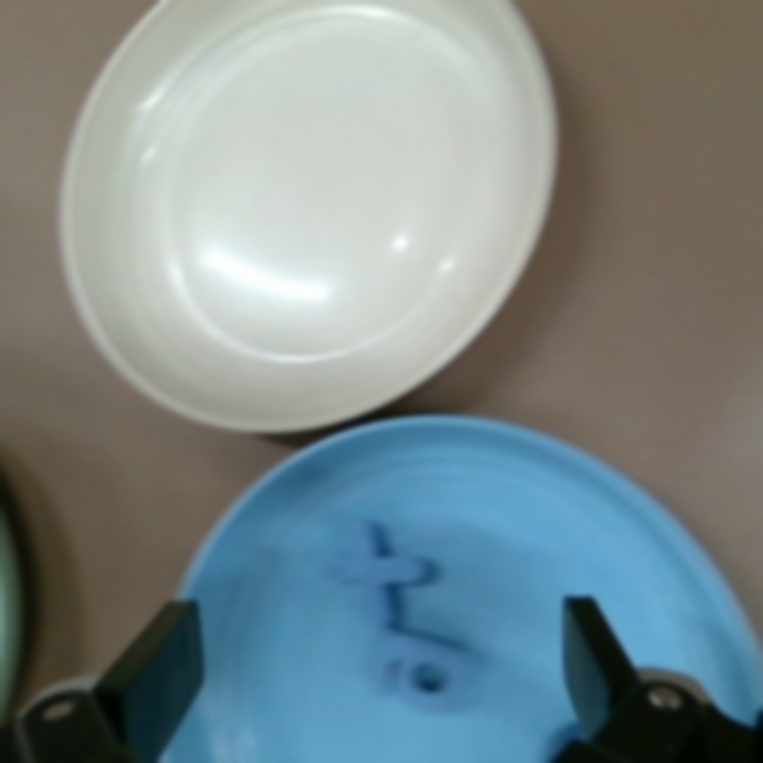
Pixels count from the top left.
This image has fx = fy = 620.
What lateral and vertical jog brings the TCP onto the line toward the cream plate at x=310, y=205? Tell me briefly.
35 mm to the left and 122 mm up, then it's aligned.
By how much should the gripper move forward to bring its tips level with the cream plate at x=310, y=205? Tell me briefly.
About 106 mm along the axis.
